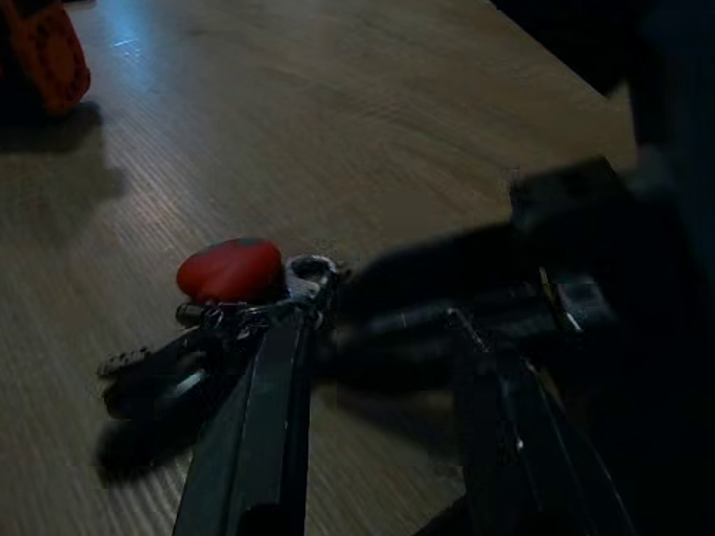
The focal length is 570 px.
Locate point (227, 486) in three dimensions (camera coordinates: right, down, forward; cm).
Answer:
(-1.5, 2.6, 6.7)

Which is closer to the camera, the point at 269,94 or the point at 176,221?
the point at 176,221

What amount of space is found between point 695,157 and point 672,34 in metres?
0.028

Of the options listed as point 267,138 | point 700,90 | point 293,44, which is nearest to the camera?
point 700,90

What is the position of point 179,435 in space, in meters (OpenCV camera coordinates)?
(-0.056, 0.053, 0.179)

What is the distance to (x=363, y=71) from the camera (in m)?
0.404

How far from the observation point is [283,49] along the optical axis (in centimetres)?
44.6

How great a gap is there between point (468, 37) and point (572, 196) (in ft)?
1.125

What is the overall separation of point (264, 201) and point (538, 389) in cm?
21.6

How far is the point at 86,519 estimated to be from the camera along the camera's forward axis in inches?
6.31

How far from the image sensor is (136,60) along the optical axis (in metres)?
0.442

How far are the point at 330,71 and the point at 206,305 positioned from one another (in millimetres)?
254

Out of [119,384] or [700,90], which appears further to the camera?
[119,384]

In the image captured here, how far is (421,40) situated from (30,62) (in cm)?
27.8

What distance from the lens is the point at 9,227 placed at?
0.274m

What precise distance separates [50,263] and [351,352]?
0.158 m

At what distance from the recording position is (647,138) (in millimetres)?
146

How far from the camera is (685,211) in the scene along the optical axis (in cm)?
13.6

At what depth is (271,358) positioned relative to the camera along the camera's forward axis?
9.0 cm

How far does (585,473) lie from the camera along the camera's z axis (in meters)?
0.072

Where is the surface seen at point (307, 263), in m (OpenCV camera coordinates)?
(-0.020, -0.002, 0.234)

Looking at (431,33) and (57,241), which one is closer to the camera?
(57,241)

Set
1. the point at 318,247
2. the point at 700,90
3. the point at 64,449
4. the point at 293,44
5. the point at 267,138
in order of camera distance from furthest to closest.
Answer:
the point at 293,44 → the point at 267,138 → the point at 318,247 → the point at 64,449 → the point at 700,90
